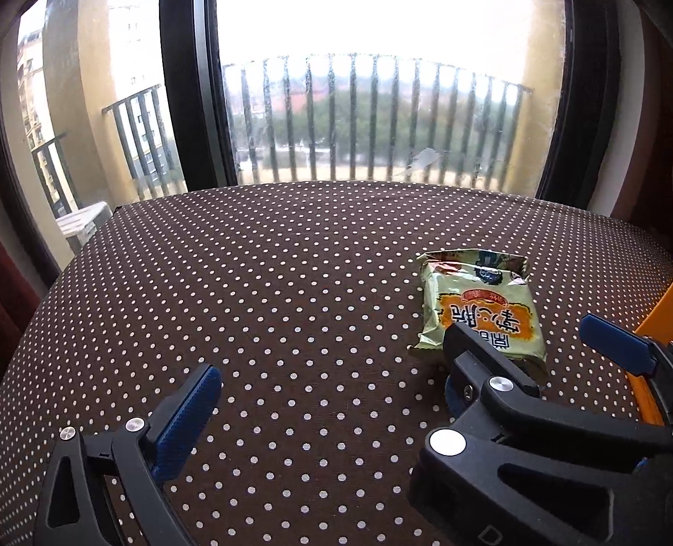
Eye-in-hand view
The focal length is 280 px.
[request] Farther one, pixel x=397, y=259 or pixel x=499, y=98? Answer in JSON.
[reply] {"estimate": "pixel x=499, y=98"}
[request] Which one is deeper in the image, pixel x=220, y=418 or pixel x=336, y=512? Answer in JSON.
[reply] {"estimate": "pixel x=220, y=418"}
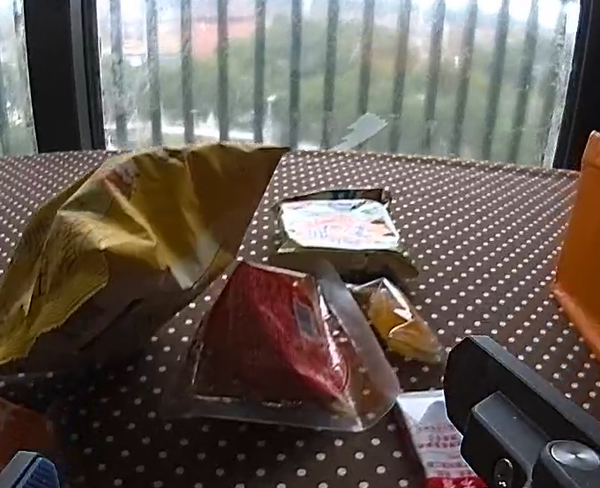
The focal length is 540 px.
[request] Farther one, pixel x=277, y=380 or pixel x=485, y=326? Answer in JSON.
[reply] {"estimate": "pixel x=485, y=326"}
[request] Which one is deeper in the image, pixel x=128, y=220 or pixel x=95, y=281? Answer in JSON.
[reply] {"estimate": "pixel x=128, y=220"}
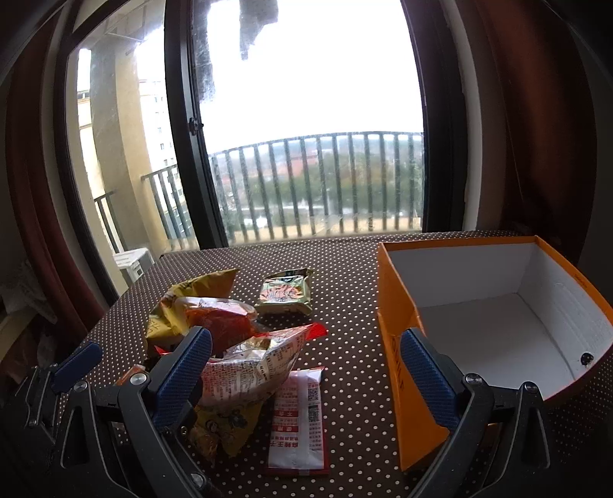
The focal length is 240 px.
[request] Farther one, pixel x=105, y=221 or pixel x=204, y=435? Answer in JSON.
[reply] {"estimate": "pixel x=105, y=221"}
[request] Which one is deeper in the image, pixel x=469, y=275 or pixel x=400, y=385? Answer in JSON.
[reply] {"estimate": "pixel x=469, y=275"}
